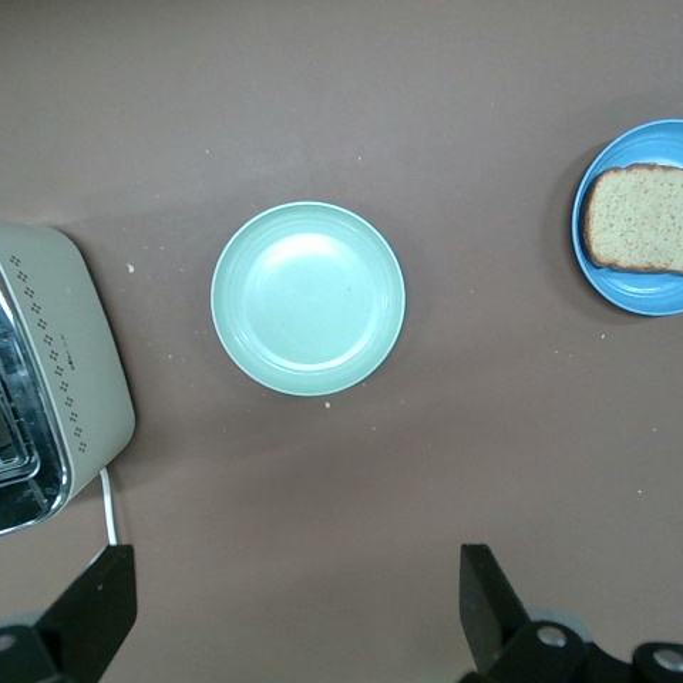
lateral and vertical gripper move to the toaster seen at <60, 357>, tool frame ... 21.6cm left, then 2.8cm up.
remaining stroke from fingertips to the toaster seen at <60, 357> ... 29.1cm.
